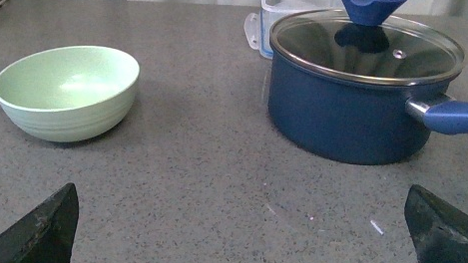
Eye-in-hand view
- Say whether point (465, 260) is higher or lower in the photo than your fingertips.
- Point (465, 260) is lower in the photo.
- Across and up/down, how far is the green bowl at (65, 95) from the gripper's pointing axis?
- Move 0.160 m left and 0.140 m down.
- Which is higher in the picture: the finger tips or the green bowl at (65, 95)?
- In the picture, the green bowl at (65, 95) appears higher than the finger tips.
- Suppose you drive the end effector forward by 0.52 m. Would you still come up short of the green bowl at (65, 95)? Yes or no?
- no
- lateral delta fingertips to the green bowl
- My estimate is 0.160 m left.
